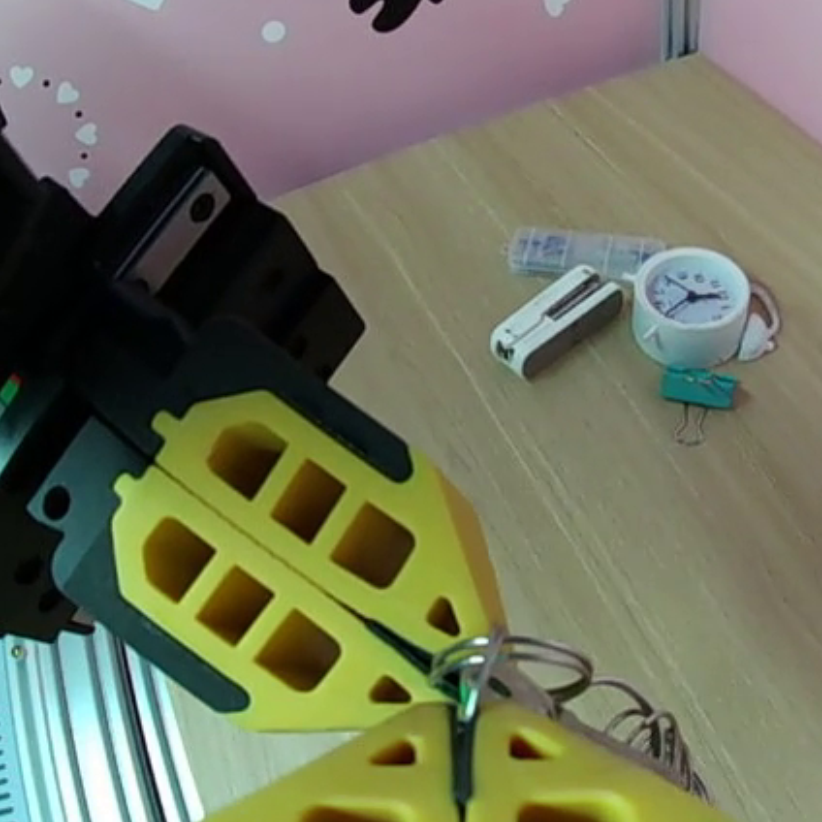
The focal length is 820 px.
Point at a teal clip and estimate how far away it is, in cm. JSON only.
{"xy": [700, 386], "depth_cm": 55.0}
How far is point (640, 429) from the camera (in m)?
0.55
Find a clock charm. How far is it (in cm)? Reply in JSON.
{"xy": [691, 303], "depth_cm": 58.0}
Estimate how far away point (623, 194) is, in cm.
71.8
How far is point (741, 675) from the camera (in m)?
0.42
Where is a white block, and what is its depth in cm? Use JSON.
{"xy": [557, 320], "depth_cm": 59.2}
